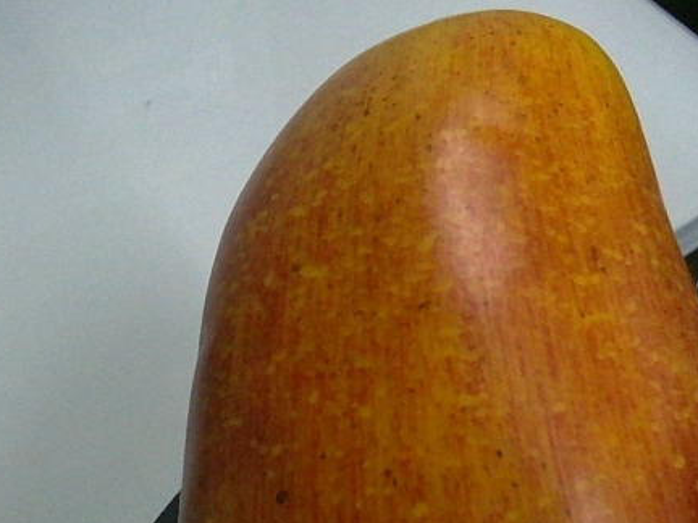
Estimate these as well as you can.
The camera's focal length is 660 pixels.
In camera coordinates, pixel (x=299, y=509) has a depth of 2 in.
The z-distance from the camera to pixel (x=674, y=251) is 3 in.
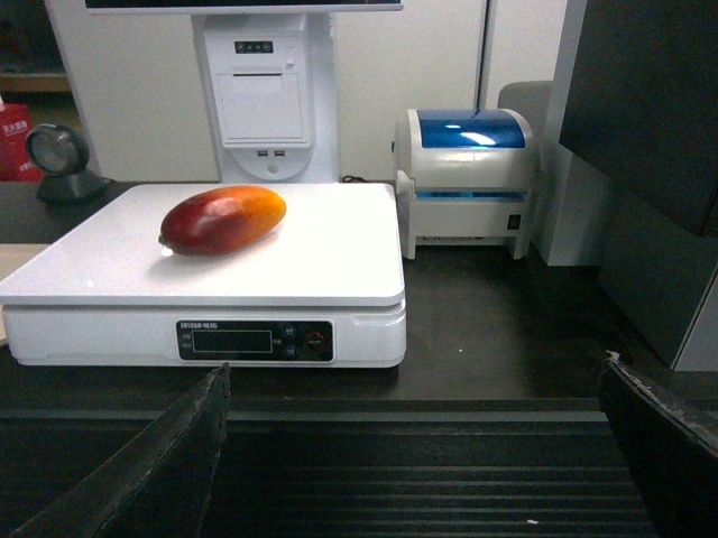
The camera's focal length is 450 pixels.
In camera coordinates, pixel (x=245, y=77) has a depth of 23 in.
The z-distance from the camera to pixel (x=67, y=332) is 15 in.
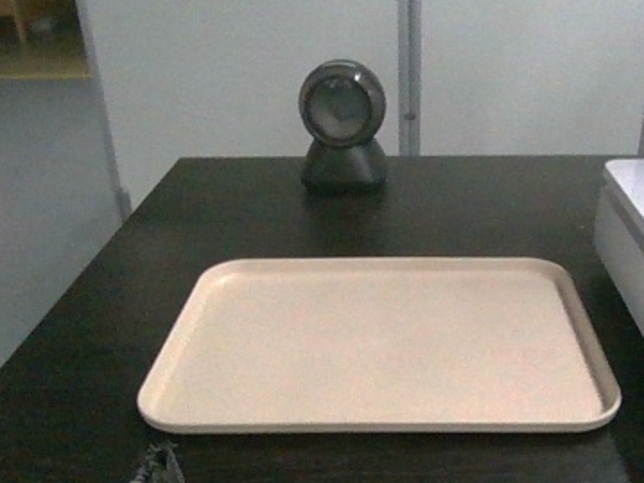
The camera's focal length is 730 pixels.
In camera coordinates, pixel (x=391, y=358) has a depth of 20 in.
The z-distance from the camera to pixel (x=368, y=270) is 25 in.
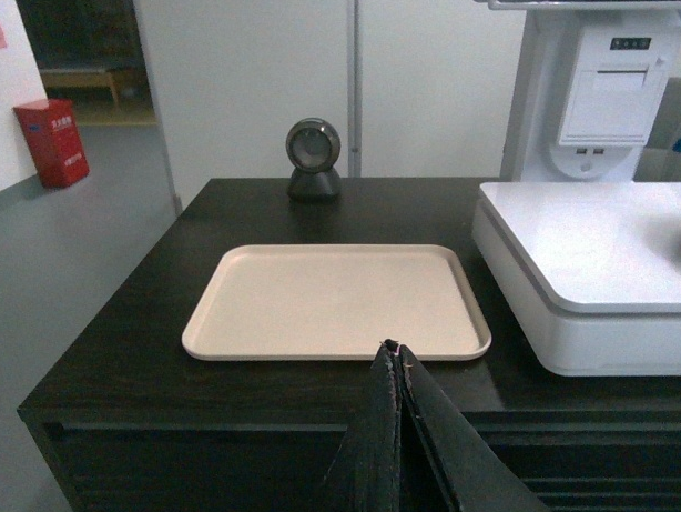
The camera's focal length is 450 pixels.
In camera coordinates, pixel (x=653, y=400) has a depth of 15 in.
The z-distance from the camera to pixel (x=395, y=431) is 3 in.
